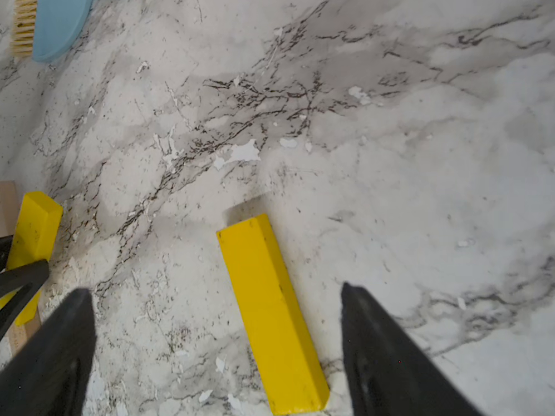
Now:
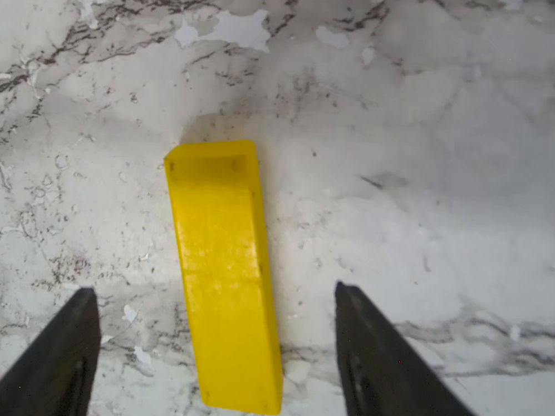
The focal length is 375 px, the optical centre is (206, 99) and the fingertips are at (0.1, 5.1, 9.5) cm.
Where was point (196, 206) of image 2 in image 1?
[239, 261]
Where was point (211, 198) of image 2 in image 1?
[246, 253]
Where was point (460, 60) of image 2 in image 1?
[353, 135]
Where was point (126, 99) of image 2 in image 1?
[195, 208]
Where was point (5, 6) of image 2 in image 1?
[130, 174]
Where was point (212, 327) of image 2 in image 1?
[264, 345]
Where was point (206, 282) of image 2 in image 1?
[255, 312]
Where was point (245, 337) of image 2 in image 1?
[284, 346]
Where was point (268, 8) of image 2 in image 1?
[254, 137]
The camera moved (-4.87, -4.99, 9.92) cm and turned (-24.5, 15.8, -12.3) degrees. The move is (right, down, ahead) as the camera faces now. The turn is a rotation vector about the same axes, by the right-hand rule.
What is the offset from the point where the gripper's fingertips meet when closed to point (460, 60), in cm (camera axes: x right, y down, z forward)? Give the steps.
Same point in image 1: (353, 135)
Lens distortion: small
With the camera's turn undone = (353, 135) rotated by (24.5, -15.8, 12.3) degrees = (252, -7)
Shift in x = 252 - 460 = -208 px
Pixels from centre = 252 - 206 = 46 px
Depth = (focal length * move right - pixels from centre * move ahead) / shift = (375 * (-4.87) - 46 * 9.92) / (-208) = (-1826.25 - 456.32) / (-208) = -2282.57 / (-208) = 11.0 cm
Right of the camera = (x - centre x) * depth / focal length = (460 - 206) * 11.0 / 375 = 7.5 cm
Down from the camera = (y - centre y) * depth / focal length = (60 - 99) * 11.0 / 375 = -1.1 cm
Offset = (right, down, depth) - fingertips = (7.5, -1.1, 11.0) - (0.1, 5.1, 9.5) = (7.4, -6.2, 1.5) cm
Between the fingers? no
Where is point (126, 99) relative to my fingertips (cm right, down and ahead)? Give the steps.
Same point in image 1: (195, 208)
Lens distortion: small, but non-square pixels can throw off triangulation
Depth ≈ 14.3 cm
Right of the camera = (x - centre x) * depth / focal length = (126 - 206) * 14.3 / 375 = -3.1 cm
Down from the camera = (y - centre y) * depth / focal length = (99 - 99) * 14.3 / 375 = 0.0 cm
Offset = (right, down, depth) - fingertips = (-3.1, 0.0, 14.3) - (0.1, 5.1, 9.5) = (-3.2, -5.1, 4.8) cm
Between the fingers? no
